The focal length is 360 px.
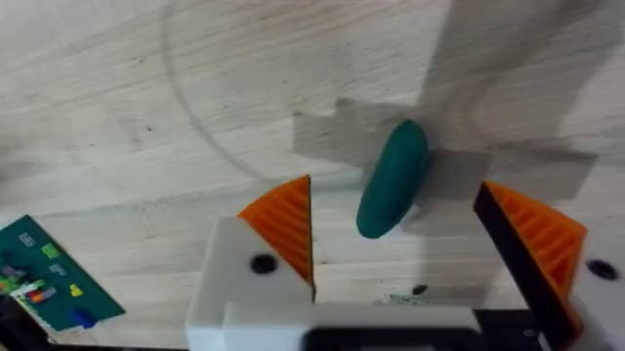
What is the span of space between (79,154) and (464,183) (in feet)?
1.064

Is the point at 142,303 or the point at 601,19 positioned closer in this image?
the point at 601,19

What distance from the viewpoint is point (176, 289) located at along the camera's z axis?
39.4 centimetres

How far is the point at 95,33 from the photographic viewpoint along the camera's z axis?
254mm

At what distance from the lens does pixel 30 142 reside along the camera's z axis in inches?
12.98

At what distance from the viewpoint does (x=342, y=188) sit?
0.881 ft

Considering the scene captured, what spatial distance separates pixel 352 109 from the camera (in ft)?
0.770

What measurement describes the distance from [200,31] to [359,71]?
0.353ft

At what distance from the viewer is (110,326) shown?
48.2 cm

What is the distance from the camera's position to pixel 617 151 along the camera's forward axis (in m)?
0.206

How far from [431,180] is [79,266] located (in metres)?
0.409

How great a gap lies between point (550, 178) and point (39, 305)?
61.0 cm

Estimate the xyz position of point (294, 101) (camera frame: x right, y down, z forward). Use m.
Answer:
(-0.010, -0.053, 0.242)

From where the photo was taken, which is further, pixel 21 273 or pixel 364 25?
pixel 21 273

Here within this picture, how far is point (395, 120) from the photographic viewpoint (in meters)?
0.231

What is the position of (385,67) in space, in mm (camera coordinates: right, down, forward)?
(46, -68, 215)

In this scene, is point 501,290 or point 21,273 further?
point 21,273

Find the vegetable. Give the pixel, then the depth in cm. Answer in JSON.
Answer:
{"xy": [392, 179], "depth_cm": 21.4}
